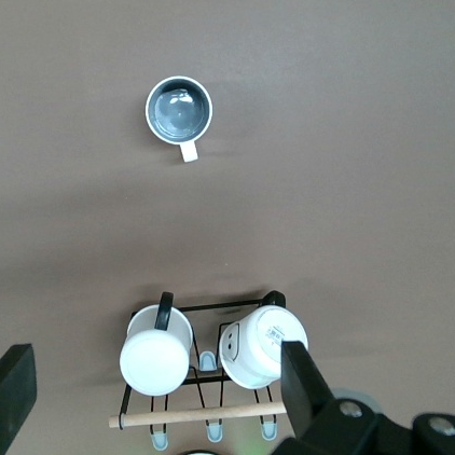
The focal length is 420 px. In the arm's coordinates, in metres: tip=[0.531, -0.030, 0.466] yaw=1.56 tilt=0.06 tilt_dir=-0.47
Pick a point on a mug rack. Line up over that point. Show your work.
Mug rack: pixel (151, 417)
Where the gripper would land: (183, 185)
Offset right in the picture ≈ -0.042 m
Offset up in the picture ≈ -0.283 m
Picture right, in the arm's axes = (cos(yaw), sin(yaw)) = (cos(1.56), sin(1.56)) = (0.011, 1.000)
Picture up, in the arm's axes = (-sin(yaw), cos(yaw)) = (-1.000, 0.011)
Move = offset right * picture right + offset up * picture up = -0.042 * (0.011, 1.000) + (-0.283) * (-1.000, 0.011) = (0.283, -0.045) m
New position = tip + move = (0.531, -0.030) + (0.283, -0.045) = (0.814, -0.075) m
Distance to move = sqrt(0.283^2 + (-0.045)^2) = 0.287 m
Lined up to begin with (within 0.02 m)? 0.287 >= 0.02, so no
